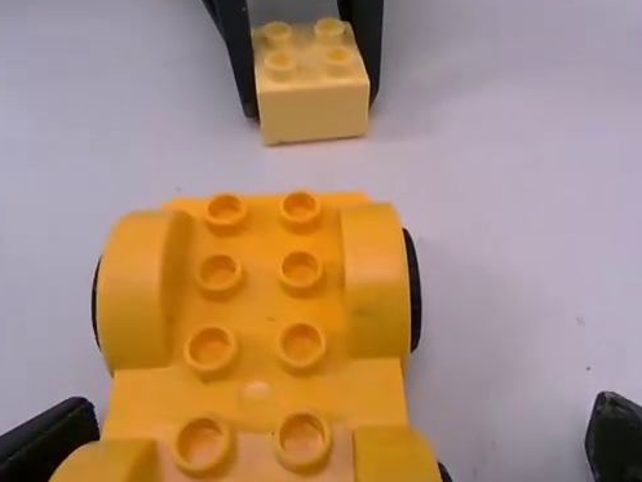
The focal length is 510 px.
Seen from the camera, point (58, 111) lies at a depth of 17cm.
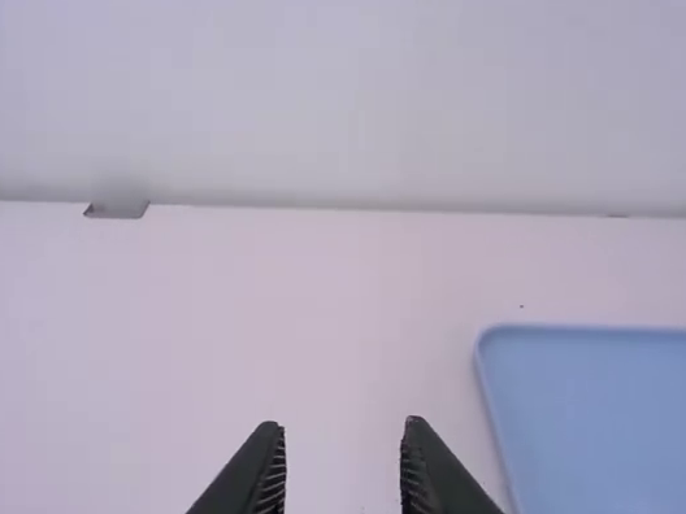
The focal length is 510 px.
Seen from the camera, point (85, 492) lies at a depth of 30cm.
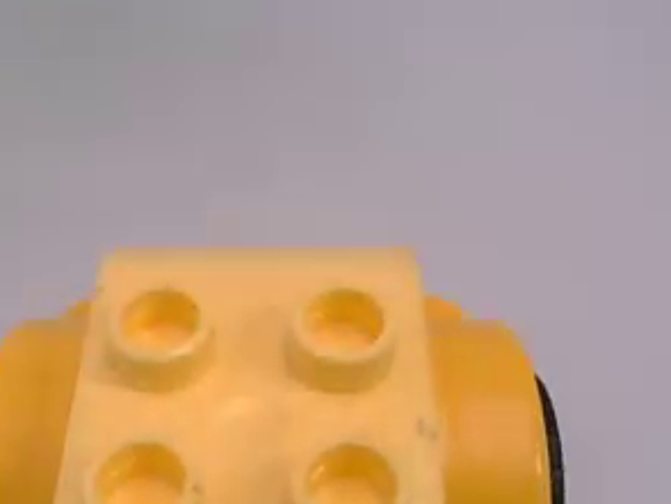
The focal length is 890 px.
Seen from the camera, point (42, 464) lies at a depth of 8cm.
